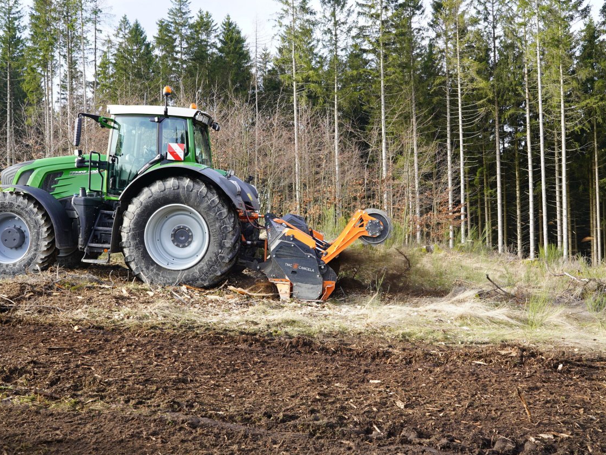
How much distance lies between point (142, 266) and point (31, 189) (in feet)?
5.99

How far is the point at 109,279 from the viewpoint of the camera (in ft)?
22.2

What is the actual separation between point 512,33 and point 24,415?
27.6m

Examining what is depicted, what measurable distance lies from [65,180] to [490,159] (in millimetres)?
25656

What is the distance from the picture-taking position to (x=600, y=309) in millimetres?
6422

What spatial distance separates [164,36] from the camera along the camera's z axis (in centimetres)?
3270

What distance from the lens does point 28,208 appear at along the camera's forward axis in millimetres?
6746

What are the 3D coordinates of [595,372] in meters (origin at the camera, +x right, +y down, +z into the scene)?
(2.16, 1.08, 3.89)

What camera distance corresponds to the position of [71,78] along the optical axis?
2414cm

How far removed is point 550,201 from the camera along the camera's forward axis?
30.1 metres

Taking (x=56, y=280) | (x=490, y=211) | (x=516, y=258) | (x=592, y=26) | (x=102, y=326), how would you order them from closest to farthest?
(x=102, y=326) → (x=56, y=280) → (x=516, y=258) → (x=592, y=26) → (x=490, y=211)

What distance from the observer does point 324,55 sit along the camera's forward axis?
84.8 feet

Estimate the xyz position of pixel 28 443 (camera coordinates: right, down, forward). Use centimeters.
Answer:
(-118, 93, 220)

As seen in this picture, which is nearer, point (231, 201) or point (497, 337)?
point (497, 337)

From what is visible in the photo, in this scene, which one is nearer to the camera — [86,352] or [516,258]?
[86,352]

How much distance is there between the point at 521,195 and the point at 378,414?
94.8 feet

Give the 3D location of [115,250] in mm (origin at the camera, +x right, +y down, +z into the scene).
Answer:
(-2400, 295, 6673)

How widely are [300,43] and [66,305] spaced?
21706mm

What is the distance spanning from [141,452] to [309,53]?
24.2 metres

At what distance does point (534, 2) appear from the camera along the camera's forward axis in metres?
22.2

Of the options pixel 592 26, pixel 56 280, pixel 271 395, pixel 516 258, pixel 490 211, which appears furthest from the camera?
pixel 490 211

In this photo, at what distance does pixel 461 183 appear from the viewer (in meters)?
23.2

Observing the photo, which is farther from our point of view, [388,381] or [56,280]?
[56,280]
